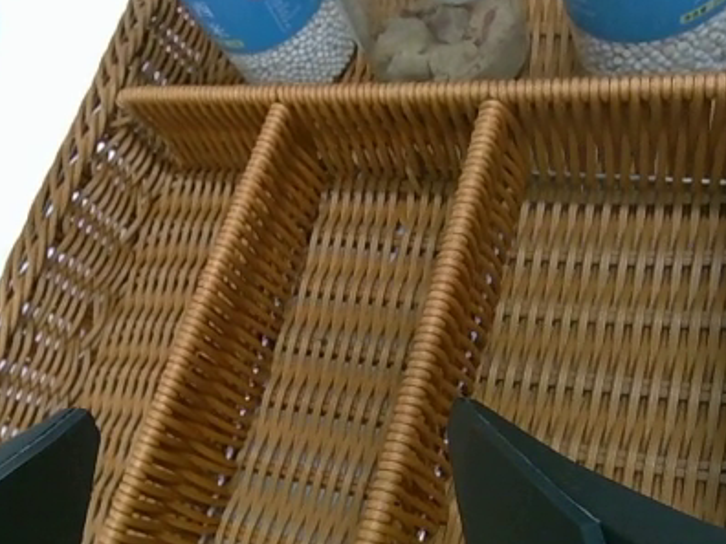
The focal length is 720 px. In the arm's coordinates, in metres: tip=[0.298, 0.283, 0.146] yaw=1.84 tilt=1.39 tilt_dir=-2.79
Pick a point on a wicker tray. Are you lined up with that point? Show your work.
Wicker tray: at (264, 275)
Where the gripper would land, going straight down: (377, 494)
Error right in the image ≈ -0.048 m
Error up in the image ≈ 0.099 m
Image right, in the arm's axes = (cos(yaw), sin(yaw)) = (cos(1.84), sin(1.84)) = (-0.266, 0.964)
Image up, in the arm's axes = (-sin(yaw), cos(yaw)) = (-0.964, -0.266)
Move = error right × image right + error up × image up = -0.048 × (-0.266, 0.964) + 0.099 × (-0.964, -0.266) = (-0.083, -0.073) m
New position = tip + move = (0.298, 0.283) + (-0.083, -0.073) = (0.215, 0.210) m
Length of the move = √((-0.083)² + (-0.073)²) = 0.111 m
Lined up (within 0.02 m)? 0.111 ≥ 0.02, so no
